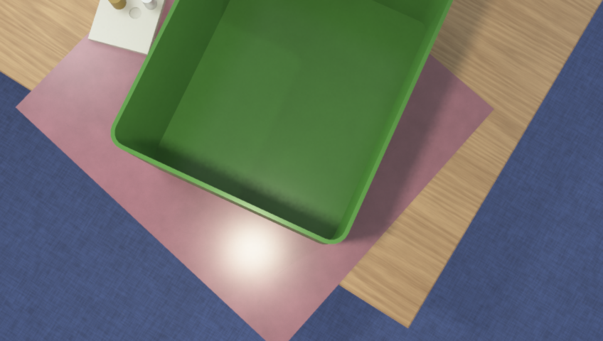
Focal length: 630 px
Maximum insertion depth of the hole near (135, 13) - 0.004 m
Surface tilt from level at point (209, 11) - 90°
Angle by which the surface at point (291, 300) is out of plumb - 90°
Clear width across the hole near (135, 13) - 0.018 m
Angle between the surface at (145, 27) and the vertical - 90°
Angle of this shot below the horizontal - 83°
